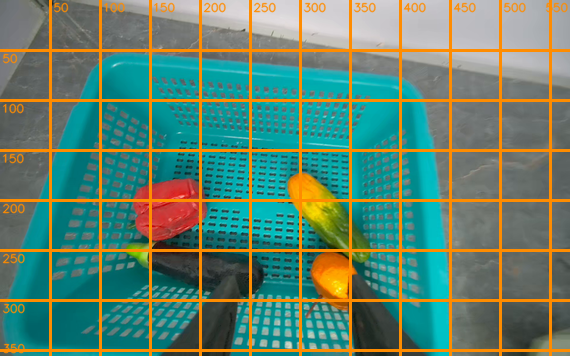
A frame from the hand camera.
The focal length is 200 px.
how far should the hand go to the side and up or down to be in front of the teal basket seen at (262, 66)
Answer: left 26mm and up 89mm
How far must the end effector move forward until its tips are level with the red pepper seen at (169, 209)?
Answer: 125mm
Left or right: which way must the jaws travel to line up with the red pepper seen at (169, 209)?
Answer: left
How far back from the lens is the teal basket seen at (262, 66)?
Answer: 217mm
